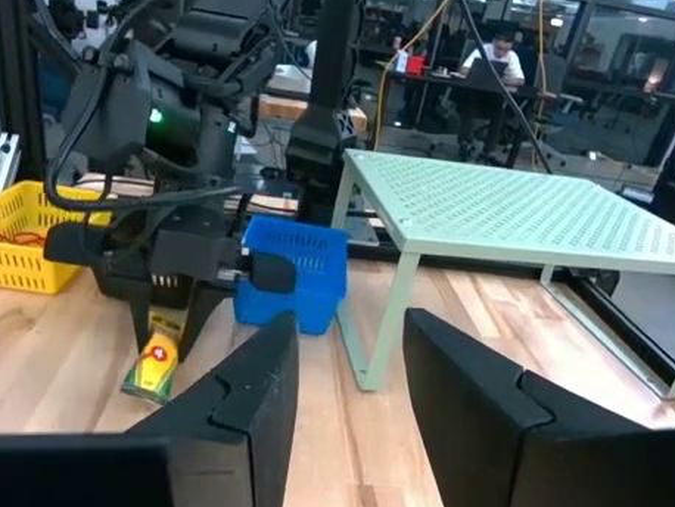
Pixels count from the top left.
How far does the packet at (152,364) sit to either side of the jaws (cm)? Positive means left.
13.6
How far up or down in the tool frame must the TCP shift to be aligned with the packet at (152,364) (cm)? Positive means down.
15.1
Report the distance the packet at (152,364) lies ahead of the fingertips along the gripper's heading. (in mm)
216
